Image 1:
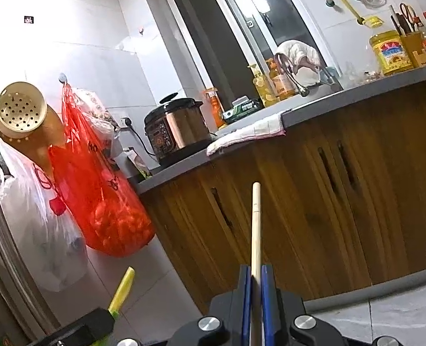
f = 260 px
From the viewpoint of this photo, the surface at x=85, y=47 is 1.1 m away.
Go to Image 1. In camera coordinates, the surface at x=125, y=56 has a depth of 1.4 m.
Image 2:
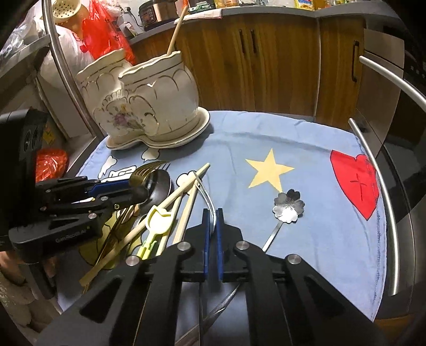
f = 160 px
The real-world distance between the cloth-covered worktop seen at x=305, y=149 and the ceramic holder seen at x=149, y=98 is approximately 0.2 m.
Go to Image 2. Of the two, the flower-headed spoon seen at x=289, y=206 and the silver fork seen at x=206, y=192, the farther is the silver fork.
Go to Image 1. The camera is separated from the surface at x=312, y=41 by 1.3 m.
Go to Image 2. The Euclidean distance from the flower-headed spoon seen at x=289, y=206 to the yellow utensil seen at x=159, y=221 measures 0.1 m.
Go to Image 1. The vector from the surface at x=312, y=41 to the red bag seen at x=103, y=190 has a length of 1.4 m.
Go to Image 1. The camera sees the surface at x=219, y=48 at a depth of 1.6 m.
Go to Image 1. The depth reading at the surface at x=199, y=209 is 1.0 m.
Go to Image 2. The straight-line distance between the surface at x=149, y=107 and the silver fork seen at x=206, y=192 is 0.1 m.
